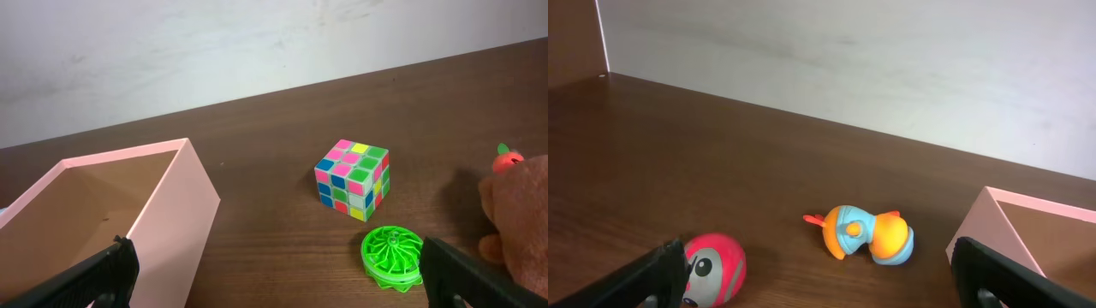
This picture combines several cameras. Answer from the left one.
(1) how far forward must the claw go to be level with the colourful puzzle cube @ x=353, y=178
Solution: approx. 6.2 inches
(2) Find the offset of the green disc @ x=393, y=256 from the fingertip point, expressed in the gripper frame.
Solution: right: 3.8 inches, down: 3.8 inches, forward: 3.8 inches
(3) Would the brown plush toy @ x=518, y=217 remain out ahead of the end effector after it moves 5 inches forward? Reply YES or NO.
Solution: NO
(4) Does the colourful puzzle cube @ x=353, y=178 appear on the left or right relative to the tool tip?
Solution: right
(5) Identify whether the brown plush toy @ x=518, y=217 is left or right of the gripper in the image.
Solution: right
